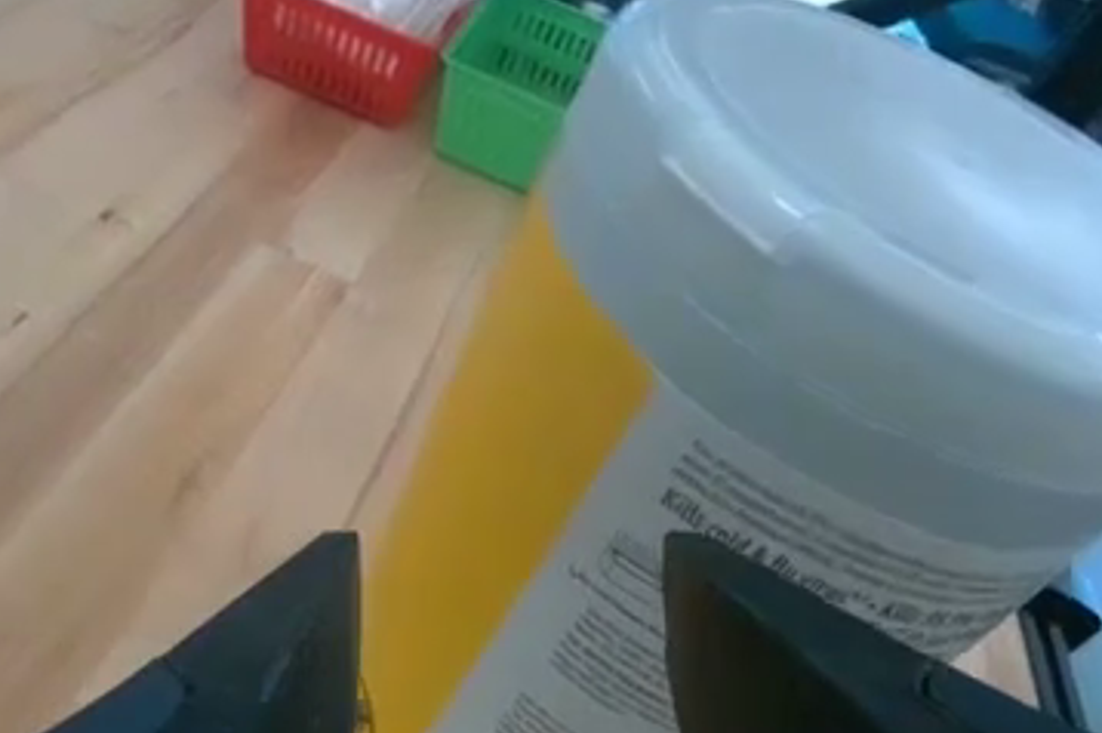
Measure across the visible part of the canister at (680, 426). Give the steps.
Real span ≈ 17.1 cm
Endpoints: (370, 686), (1050, 117)
Apparent span = √((1050 − 370)² + (686 − 117)²) = 887 px
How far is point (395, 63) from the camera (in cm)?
51.4
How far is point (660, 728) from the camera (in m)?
0.166
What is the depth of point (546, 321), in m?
0.152
